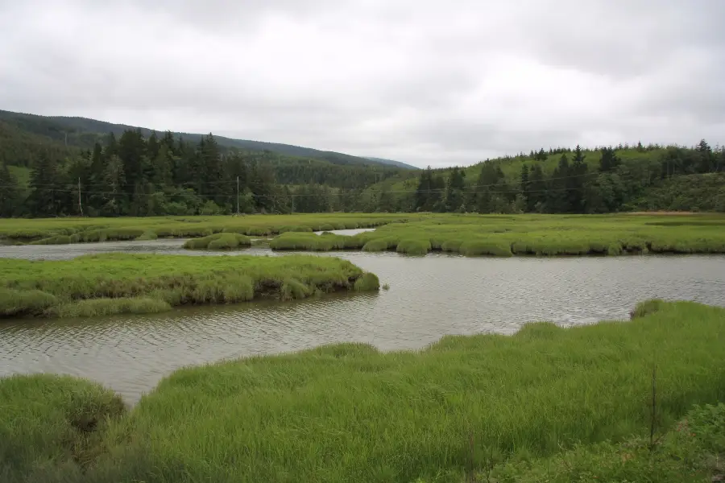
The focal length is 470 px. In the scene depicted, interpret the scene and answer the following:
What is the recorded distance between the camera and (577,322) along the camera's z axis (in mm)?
20219

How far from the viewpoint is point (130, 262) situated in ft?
97.7

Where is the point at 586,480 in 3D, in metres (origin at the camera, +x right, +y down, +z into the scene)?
(2.75, 2.94, 5.70)

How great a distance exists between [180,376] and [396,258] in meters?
33.0

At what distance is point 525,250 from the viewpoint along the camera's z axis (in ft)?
156

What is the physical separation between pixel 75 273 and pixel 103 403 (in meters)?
17.2

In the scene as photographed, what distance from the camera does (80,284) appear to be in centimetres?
2288

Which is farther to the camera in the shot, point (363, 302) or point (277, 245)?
point (277, 245)

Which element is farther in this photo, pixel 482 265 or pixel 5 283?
pixel 482 265

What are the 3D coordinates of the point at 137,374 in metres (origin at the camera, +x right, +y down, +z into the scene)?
(-6.74, 3.99, 13.93)

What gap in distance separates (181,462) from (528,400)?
6.14 m

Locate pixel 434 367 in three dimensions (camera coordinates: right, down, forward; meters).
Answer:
(1.75, 3.06, 11.29)

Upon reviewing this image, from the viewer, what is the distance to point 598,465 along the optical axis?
6145mm

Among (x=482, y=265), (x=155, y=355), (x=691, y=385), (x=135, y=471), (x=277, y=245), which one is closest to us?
(x=135, y=471)

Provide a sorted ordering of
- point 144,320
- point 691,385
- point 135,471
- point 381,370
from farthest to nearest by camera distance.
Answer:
point 144,320 > point 381,370 > point 691,385 > point 135,471

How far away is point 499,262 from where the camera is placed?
40312 mm

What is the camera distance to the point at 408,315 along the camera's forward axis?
21.4 metres

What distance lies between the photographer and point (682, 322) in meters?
15.9

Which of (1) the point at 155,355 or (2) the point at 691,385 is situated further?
(1) the point at 155,355

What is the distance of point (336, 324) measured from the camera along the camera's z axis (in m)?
19.8

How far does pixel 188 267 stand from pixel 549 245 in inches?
1366

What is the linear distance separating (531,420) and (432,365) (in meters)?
3.70

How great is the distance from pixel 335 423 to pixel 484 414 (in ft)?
8.67
